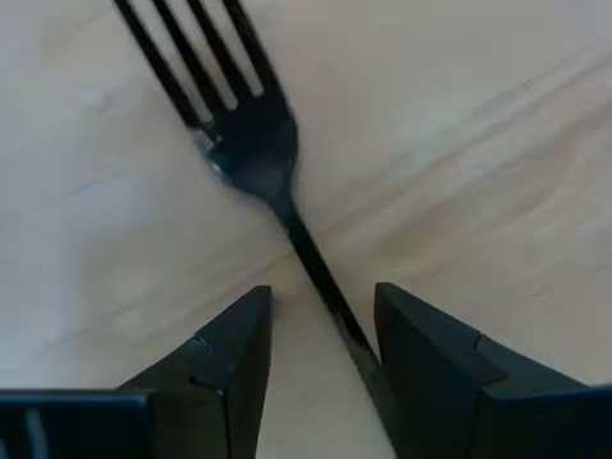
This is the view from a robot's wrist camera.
Query: Fingertips to the handle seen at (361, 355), what's the distance?
Result: 1.7 cm
Query: on the wrist cam picture how far up or down is the dark fork from where the fingers aim
Result: up by 4.2 cm
Query: how much left or right till im lined up with the dark fork
Result: left by 2.0 cm
Query: How far must the jaws travel forward to reach the level of the dark fork?
Result: 0.8 cm
